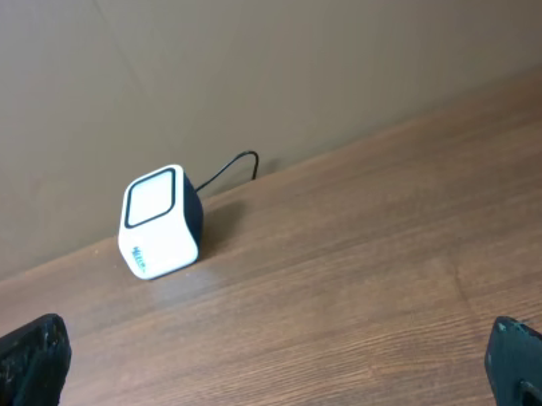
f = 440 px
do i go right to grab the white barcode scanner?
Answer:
No.
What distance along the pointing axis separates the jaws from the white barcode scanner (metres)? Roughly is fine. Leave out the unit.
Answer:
0.39
